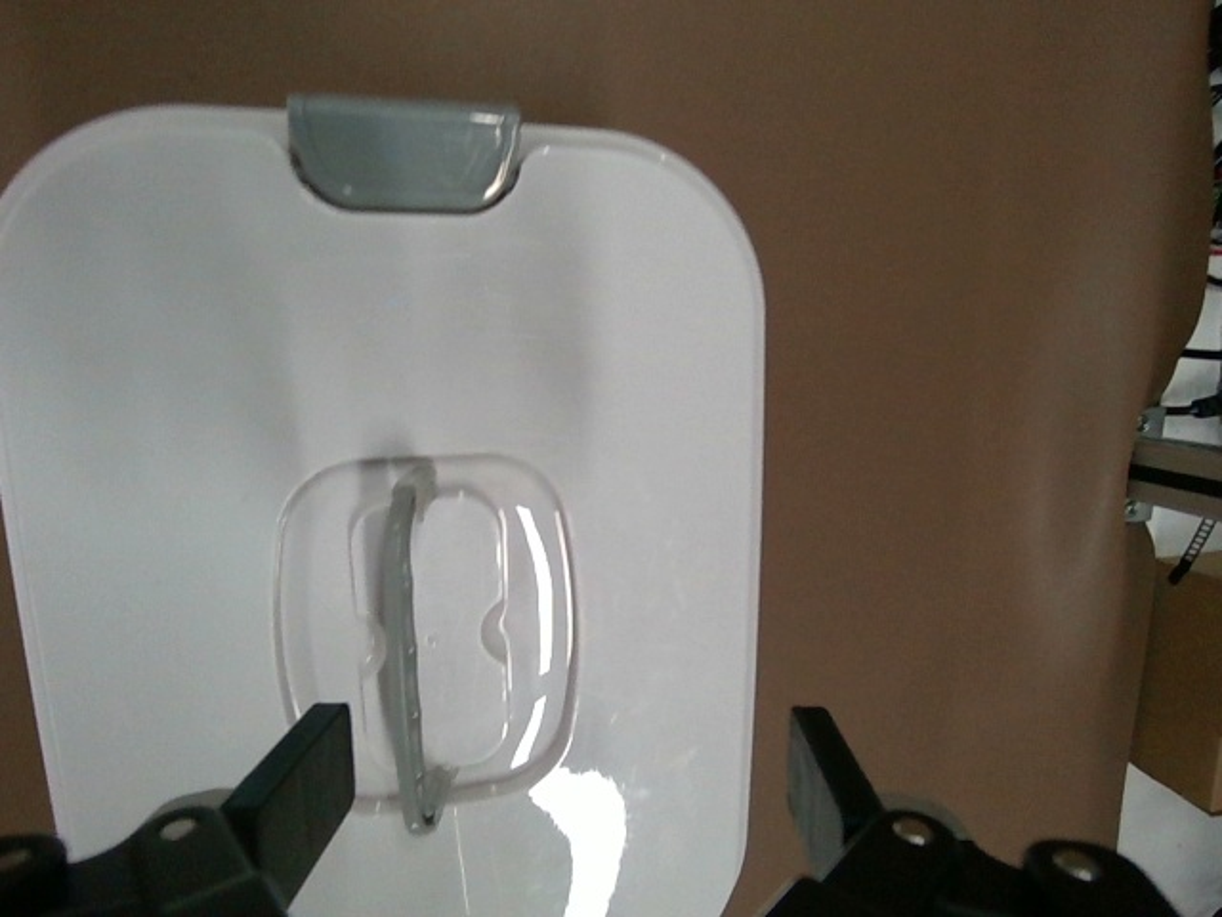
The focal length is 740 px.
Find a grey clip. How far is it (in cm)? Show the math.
Position in the image: (371, 153)
Edges: (293, 149), (516, 162)
Apparent size = √((516 − 293)² + (162 − 149)²) = 223 px
Real size ≈ 6.2 cm
Depth = focal length × real size ÷ apparent size = 740 × 6.2 ÷ 223 = 20.6 cm
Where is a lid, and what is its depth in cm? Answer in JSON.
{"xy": [417, 469], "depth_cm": 23.8}
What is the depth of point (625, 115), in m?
0.38
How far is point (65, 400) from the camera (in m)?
0.21
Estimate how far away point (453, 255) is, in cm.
22.5
